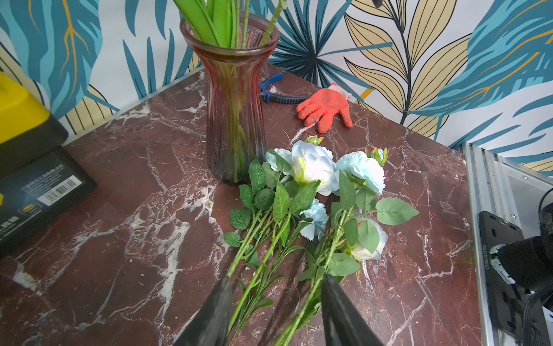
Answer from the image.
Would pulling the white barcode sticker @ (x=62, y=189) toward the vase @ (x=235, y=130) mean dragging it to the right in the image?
yes

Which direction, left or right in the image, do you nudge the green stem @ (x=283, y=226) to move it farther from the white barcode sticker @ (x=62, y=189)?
right

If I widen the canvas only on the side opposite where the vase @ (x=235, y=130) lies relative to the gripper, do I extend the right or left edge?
right

